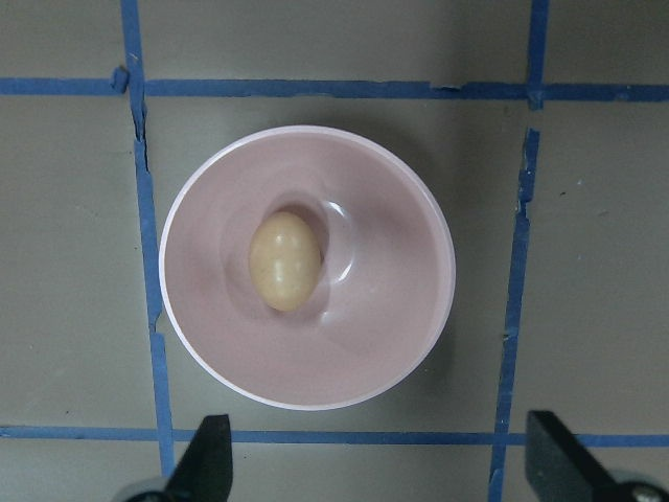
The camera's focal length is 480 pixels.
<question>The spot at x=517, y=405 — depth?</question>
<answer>approximately 33.7 cm</answer>
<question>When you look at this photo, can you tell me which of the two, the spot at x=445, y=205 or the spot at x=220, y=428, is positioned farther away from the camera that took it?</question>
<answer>the spot at x=445, y=205</answer>
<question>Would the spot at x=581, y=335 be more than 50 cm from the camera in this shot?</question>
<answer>no</answer>
